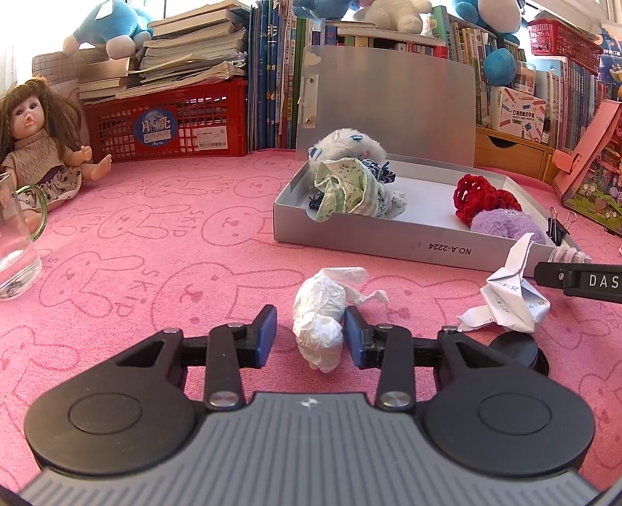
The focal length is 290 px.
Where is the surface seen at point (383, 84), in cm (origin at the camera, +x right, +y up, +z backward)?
(12.6, 27.8, -43.8)

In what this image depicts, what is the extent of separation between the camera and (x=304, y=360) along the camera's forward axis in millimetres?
150

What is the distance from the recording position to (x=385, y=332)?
0.101m

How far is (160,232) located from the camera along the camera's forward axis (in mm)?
260

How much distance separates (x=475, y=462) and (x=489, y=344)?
0.482ft

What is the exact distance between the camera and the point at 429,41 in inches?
15.92

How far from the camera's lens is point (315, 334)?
12.6 cm

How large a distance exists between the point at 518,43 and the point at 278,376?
0.781 m

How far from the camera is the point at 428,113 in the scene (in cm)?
44.0

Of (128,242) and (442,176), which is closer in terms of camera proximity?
(128,242)

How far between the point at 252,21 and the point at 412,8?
31.9 centimetres

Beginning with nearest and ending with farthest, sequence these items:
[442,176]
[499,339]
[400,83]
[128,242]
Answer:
[499,339] → [128,242] → [442,176] → [400,83]

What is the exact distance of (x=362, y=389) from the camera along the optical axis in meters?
0.134

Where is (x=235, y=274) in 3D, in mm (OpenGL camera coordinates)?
(-56, -22, -211)

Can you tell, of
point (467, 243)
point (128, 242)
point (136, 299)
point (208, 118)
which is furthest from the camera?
point (208, 118)

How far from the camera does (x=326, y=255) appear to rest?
23.5cm

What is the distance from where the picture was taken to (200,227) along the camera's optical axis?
0.270 meters

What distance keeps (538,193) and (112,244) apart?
684 millimetres

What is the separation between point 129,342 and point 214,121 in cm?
43.4

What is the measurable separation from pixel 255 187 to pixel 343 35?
1.108 ft

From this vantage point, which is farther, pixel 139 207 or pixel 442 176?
pixel 442 176

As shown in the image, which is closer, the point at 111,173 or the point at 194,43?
the point at 194,43

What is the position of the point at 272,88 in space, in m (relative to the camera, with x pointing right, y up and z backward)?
(-0.067, 0.273, -0.455)
